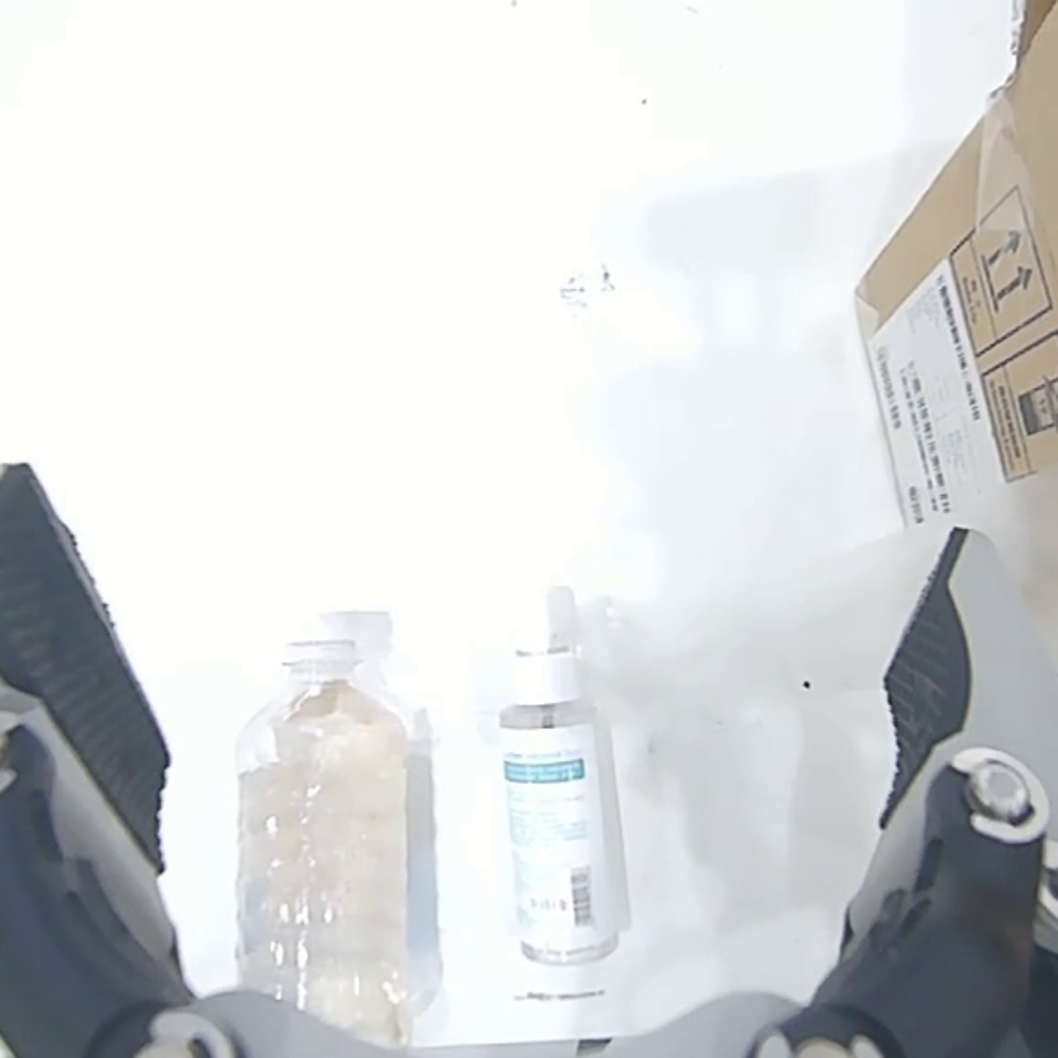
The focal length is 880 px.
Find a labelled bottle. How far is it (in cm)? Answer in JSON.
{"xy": [319, 886], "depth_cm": 36.4}
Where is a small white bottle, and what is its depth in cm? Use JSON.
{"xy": [555, 738], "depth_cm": 33.3}
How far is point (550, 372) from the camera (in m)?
0.381
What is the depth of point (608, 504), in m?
0.374
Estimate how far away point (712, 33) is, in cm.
38.3
